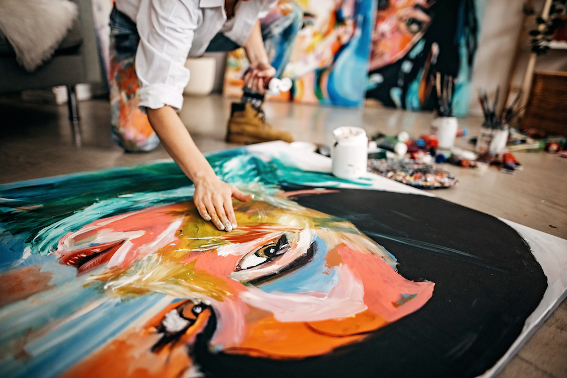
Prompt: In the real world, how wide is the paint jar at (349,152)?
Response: The span of the paint jar at (349,152) from edge to edge is 0.3 ft.

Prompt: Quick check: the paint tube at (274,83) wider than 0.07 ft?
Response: Yes

